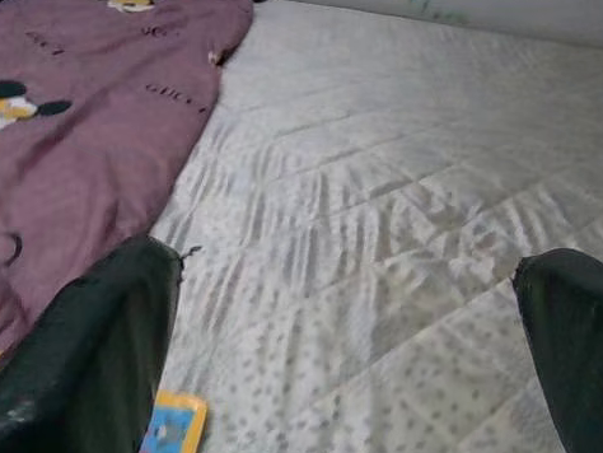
From the camera, how far is pixel (200, 215)? Reply in plain English.
=> Its depth is about 609 mm.
Between pixel (200, 215) and pixel (477, 306), how far is it? Reply in plain English.
=> Just about 326 mm.
Please determine how far apart pixel (408, 294) and pixel (524, 406) are. Reply in plain English.
=> Somewhere around 154 mm.
In this picture, how far from the camera is pixel (524, 406)? Reply in plain English.
=> Approximately 448 mm.
How far from the camera would you say pixel (408, 294) is? Reply in plain English.
=> Looks like 545 mm.
is pixel (499, 429) closer than 200 mm to the camera
Yes or no?
=> No
How far does the camera sit from pixel (195, 185)? Reply in plain English.
=> About 656 mm from the camera.
